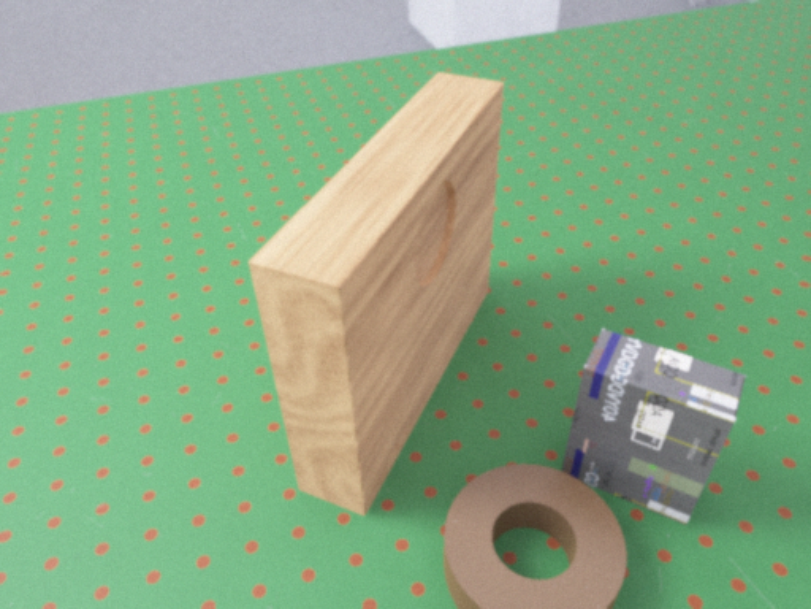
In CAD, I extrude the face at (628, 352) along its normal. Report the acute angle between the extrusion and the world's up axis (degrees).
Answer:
around 0 deg
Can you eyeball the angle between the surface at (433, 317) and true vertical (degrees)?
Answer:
around 0 deg
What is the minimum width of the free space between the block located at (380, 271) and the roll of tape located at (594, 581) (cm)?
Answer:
around 3.6 centimetres
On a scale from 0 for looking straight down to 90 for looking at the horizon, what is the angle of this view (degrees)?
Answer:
around 49 deg
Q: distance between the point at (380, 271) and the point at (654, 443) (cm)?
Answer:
around 12.6 centimetres
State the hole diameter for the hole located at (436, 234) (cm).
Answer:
around 4.4 centimetres
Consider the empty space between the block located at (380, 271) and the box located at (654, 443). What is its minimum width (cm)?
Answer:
around 7.0 centimetres
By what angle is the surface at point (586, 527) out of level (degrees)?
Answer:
around 0 deg
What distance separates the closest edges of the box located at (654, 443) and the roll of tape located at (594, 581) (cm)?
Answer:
around 1.2 centimetres
